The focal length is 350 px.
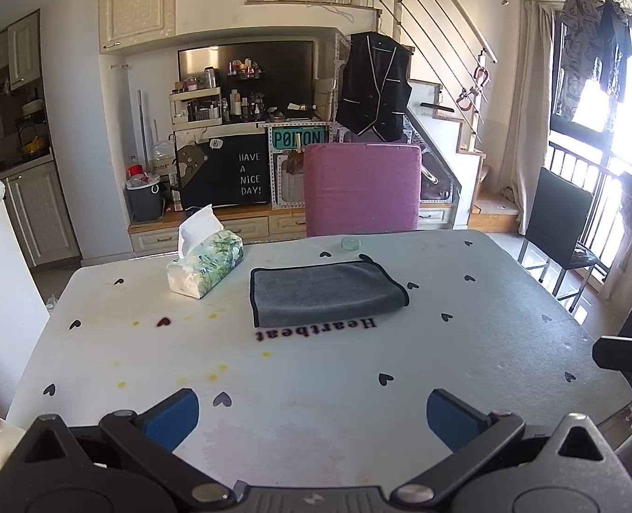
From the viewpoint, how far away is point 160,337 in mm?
588

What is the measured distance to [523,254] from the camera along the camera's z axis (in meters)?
1.938

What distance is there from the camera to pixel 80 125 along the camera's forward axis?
1.732m

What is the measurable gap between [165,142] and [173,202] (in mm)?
498

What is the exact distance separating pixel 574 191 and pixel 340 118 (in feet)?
4.750

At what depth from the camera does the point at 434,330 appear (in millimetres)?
619

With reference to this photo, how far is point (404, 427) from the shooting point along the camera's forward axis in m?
0.439

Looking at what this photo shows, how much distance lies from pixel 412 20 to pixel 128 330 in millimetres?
2342

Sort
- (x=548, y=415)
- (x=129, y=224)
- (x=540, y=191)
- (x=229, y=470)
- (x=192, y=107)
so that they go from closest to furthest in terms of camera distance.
(x=229, y=470) → (x=548, y=415) → (x=540, y=191) → (x=192, y=107) → (x=129, y=224)

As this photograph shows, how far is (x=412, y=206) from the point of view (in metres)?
2.279

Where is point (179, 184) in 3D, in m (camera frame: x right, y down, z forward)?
(-0.924, -0.520, 2.219)

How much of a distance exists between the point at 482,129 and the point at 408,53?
1233mm

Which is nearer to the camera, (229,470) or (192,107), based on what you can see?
(229,470)

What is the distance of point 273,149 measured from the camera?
7.060 feet

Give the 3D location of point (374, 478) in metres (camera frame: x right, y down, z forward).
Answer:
(0.077, 0.279, 0.370)

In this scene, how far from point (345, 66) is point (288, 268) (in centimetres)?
168.3

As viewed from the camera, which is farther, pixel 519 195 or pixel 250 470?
pixel 519 195

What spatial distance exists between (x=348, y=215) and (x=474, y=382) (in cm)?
173.0

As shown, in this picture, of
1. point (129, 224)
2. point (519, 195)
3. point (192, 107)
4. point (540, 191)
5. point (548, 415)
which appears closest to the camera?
point (548, 415)

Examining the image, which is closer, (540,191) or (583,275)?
(540,191)

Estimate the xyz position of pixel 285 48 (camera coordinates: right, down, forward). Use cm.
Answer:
(-21.4, -154.8, 221.6)

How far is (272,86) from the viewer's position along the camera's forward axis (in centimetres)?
232.3

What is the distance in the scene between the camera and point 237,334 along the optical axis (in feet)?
1.979
